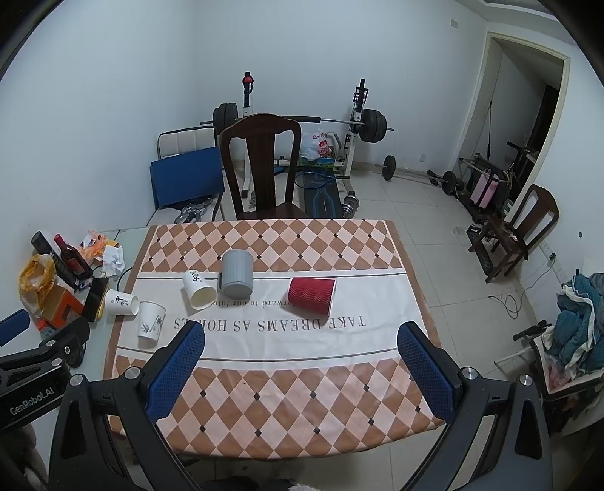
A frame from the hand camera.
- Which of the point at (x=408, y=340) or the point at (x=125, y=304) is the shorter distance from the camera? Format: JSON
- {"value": "point at (x=408, y=340)"}
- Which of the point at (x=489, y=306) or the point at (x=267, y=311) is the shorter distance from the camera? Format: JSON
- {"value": "point at (x=267, y=311)"}
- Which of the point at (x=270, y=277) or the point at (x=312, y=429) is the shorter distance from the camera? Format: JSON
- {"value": "point at (x=312, y=429)"}
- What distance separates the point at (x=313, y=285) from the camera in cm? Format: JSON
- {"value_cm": 45.2}
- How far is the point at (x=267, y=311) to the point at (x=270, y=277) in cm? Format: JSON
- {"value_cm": 8.8}
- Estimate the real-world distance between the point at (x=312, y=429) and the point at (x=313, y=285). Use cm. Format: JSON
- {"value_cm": 27.7}
